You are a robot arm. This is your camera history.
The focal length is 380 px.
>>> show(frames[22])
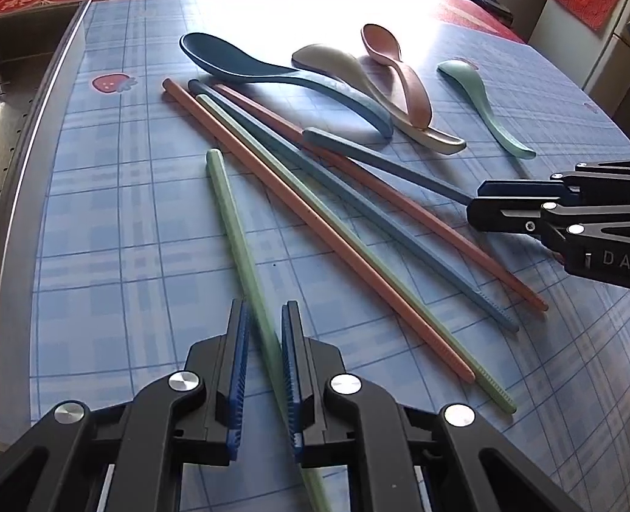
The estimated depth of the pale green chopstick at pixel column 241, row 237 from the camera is fifteen centimetres.
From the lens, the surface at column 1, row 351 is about seven centimetres away.
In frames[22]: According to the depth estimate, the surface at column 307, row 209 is sixteen centimetres from the camera.
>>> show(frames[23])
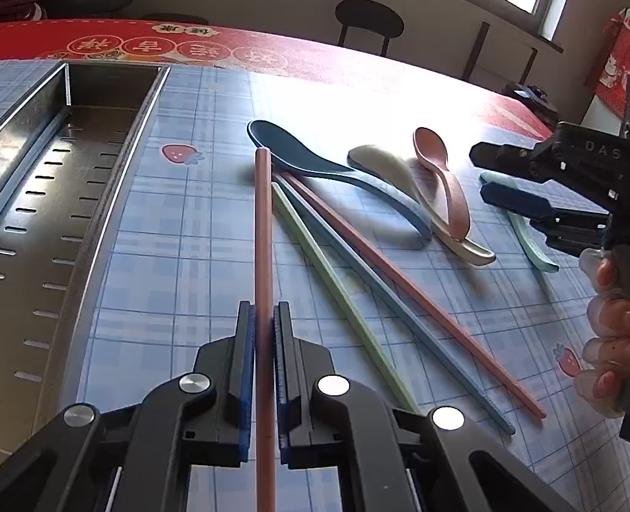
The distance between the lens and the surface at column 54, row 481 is four centimetres.
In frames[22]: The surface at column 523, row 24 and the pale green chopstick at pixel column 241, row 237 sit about two hundred twenty-one centimetres from each other.
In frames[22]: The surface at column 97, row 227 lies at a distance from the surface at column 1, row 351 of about eight centimetres.
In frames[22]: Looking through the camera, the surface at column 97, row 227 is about thirteen centimetres away.
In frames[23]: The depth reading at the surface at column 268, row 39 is forty-nine centimetres.
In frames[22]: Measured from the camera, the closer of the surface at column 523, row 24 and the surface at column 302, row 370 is the surface at column 302, row 370.
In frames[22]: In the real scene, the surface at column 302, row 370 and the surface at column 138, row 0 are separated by thirty-seven centimetres, point to point.
